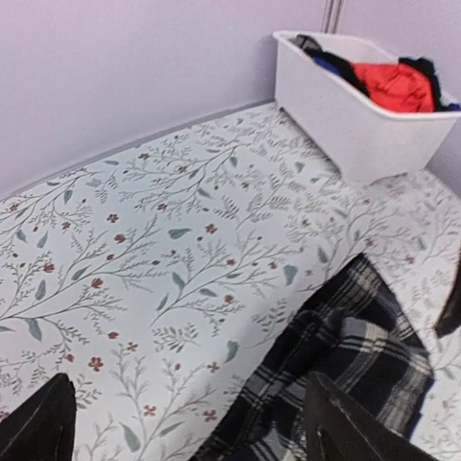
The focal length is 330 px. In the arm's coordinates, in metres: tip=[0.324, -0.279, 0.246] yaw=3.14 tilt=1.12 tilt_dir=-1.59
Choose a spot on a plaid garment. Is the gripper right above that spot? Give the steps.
Plaid garment: pixel (350, 333)
Where the gripper would land: (181, 431)
Offset right in the image ≈ 0.127 m
Offset up in the image ≈ 0.055 m
Image right, in the arm's axes = (cos(yaw), sin(yaw)) = (cos(3.14), sin(3.14)) = (-1.000, 0.002)
Image up, in the arm's axes = (-sin(yaw), cos(yaw)) = (-0.002, -1.000)
Move = offset right × image right + offset up × image up = 0.127 × (-1.000, 0.002) + 0.055 × (-0.002, -1.000) = (-0.127, -0.055) m
Goal = tip + move = (0.324, -0.279) + (-0.127, -0.055) = (0.197, -0.334) m
Length of the move = √((-0.127)² + (-0.055)²) = 0.138 m
Lined up (within 0.02 m)? 0.138 ≥ 0.02, so no
